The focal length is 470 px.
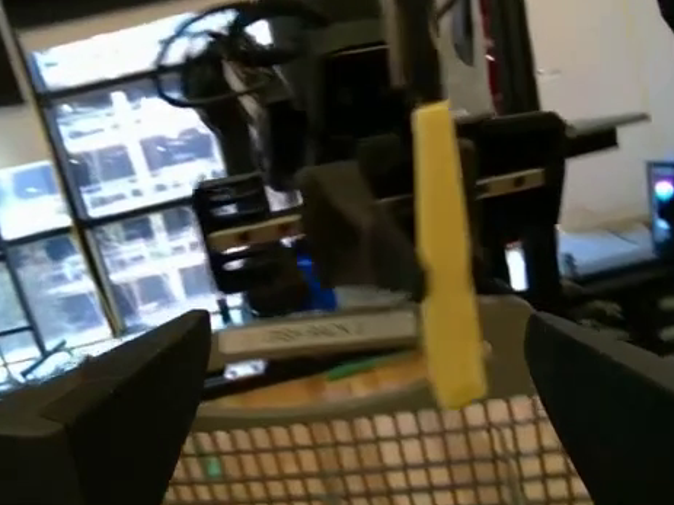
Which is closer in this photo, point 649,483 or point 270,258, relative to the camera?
point 649,483

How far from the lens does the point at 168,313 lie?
3300 mm

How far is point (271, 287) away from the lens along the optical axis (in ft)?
0.74

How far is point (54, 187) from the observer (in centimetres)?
300.3

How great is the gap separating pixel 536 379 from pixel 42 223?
3548 mm

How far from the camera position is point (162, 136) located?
3.08 m

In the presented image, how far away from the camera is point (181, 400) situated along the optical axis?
86 mm

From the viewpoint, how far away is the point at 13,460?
4.8cm

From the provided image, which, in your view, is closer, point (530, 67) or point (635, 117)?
point (530, 67)

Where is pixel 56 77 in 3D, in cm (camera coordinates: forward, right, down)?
(287.0, -175.4, -108.9)

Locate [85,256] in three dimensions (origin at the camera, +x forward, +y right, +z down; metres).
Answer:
(3.115, -1.704, 0.030)

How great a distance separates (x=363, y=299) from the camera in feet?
0.73

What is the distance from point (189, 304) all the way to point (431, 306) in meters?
3.35

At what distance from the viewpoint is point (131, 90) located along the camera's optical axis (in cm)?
299.0

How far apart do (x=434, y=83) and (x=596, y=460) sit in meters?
0.16

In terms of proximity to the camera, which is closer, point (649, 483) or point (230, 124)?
point (649, 483)

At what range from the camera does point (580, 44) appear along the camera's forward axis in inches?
101.90

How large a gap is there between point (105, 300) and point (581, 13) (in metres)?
3.40

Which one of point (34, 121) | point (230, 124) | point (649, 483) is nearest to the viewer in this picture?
point (649, 483)

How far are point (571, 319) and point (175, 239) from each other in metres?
2.96

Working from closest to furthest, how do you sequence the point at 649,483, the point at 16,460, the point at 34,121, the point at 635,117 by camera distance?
the point at 16,460
the point at 649,483
the point at 635,117
the point at 34,121

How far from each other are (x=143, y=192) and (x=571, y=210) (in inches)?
109.47

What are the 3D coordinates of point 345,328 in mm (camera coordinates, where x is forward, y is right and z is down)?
(217, 4, 35)
